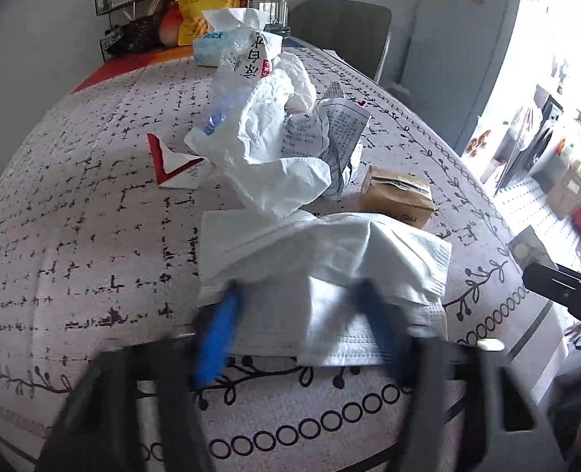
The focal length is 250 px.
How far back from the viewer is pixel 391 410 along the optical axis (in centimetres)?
9.7

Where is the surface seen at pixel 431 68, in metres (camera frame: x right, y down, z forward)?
(0.690, -0.815, 0.871)

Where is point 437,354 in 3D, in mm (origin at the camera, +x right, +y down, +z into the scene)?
(47, 39, 64)

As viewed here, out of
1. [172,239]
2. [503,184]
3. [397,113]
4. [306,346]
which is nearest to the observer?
[306,346]

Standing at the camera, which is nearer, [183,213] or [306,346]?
[306,346]

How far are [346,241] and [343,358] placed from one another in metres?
0.05

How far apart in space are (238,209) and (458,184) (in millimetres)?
209

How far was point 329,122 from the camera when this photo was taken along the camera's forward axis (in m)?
0.14

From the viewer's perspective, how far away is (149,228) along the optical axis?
0.15 metres

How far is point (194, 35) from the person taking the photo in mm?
489

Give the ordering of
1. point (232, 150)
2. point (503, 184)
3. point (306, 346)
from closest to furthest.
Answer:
1. point (306, 346)
2. point (232, 150)
3. point (503, 184)

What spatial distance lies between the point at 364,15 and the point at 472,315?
97.0 centimetres

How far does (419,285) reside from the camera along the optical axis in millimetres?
122

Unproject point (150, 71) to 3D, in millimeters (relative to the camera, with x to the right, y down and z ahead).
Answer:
(-294, -332, 371)

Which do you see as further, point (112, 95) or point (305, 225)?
point (112, 95)

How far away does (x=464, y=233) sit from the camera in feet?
0.55

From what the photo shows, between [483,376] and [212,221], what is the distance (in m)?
0.16

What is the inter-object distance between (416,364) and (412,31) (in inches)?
57.71

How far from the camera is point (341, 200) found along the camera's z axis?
0.18 meters

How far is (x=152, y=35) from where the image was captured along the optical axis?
0.51 m

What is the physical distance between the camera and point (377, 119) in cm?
26.4

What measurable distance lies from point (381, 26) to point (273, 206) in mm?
855

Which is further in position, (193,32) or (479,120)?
(479,120)
